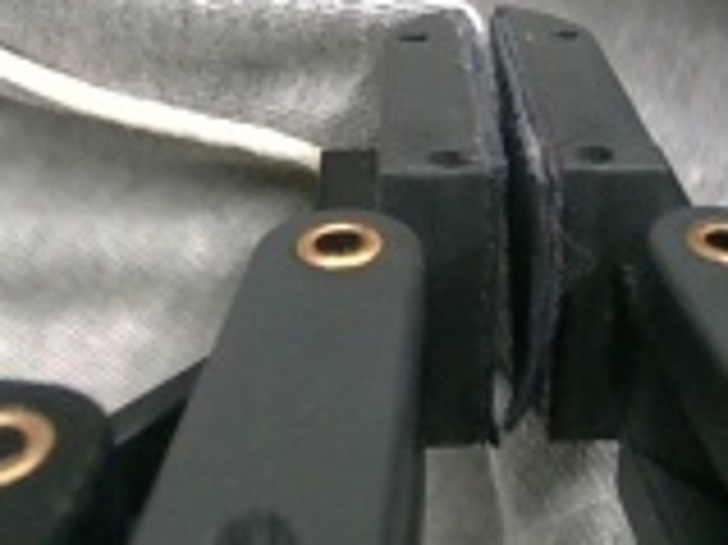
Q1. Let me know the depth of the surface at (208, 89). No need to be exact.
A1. 122 millimeters.

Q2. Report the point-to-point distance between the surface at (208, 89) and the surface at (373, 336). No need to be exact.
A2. 63 millimeters.

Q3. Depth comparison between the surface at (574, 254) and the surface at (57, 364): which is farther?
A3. The surface at (57, 364).

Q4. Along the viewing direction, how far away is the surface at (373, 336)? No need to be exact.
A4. 69 millimeters.

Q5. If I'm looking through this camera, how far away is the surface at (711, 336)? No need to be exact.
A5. 67 millimeters.

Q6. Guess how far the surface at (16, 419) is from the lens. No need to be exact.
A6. 65 millimeters.

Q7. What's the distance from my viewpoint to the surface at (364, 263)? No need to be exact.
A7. 77 millimeters.

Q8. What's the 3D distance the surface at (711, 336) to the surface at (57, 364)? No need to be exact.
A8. 75 millimeters.

